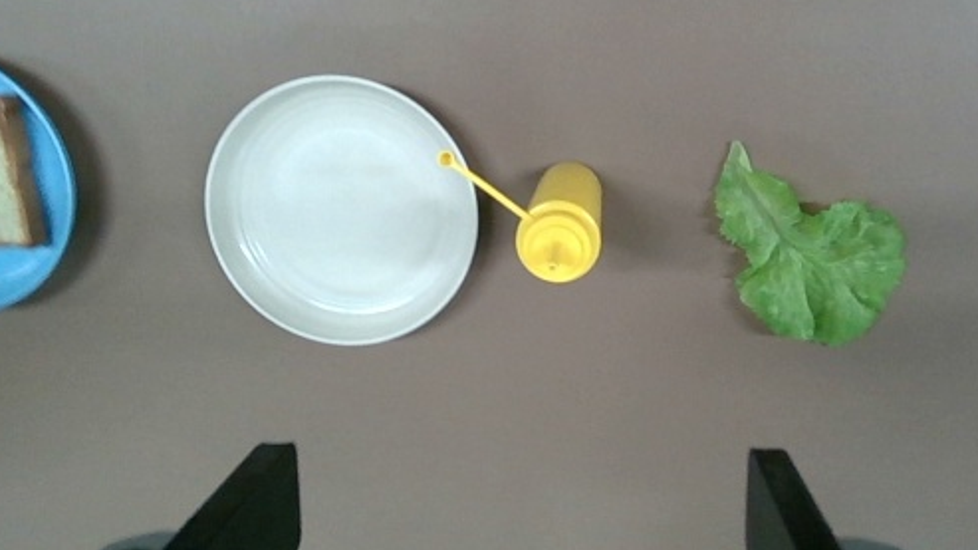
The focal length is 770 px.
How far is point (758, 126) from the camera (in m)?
0.554
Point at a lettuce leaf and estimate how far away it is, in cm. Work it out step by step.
Position in the image: (812, 263)
Endpoints: (716, 217), (886, 299)
Span in pixels = √((886 - 716)² + (299 - 217)²) = 189 px
Physical span ≈ 14.1 cm
Distance from the camera = focal length · physical span / span in pixels = 770 · 14.1 / 189 = 57.4 cm
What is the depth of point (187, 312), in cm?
59.6
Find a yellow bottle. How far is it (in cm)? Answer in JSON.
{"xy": [560, 221], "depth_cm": 42.2}
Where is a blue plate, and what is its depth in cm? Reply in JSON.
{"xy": [20, 267], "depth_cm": 57.7}
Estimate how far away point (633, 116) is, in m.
0.556
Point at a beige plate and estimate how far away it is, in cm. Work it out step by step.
Position in the image: (342, 211)
Endpoints: (283, 83), (396, 337)
Span in pixels = √((396 - 283)² + (337 - 83)²) = 278 px
Physical span ≈ 20.0 cm
Distance from the camera = focal length · physical span / span in pixels = 770 · 20.0 / 278 = 55.4 cm
